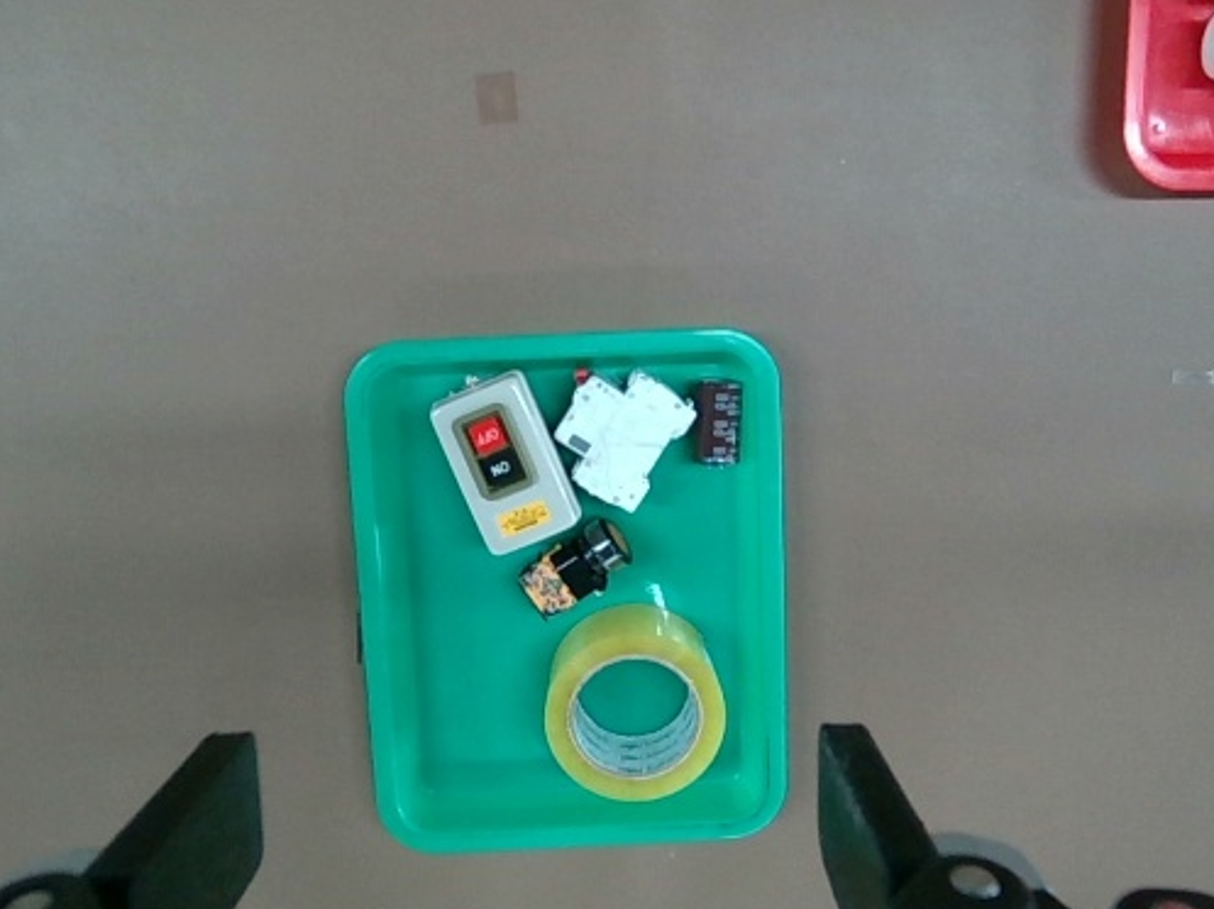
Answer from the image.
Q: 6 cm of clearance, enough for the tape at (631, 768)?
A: No.
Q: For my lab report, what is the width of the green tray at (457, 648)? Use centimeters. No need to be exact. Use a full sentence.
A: The green tray at (457, 648) has a width of 26 cm.
